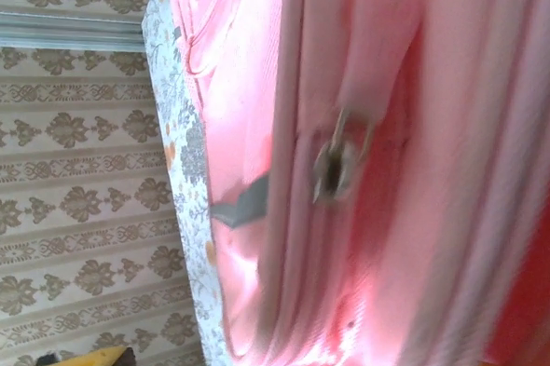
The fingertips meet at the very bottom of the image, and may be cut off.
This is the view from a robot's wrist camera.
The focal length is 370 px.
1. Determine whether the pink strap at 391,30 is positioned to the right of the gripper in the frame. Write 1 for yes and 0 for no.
1
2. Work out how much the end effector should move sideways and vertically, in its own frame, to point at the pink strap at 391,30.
Right 0.027 metres; up 0.076 metres.
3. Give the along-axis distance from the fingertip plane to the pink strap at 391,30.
~0.013 metres.
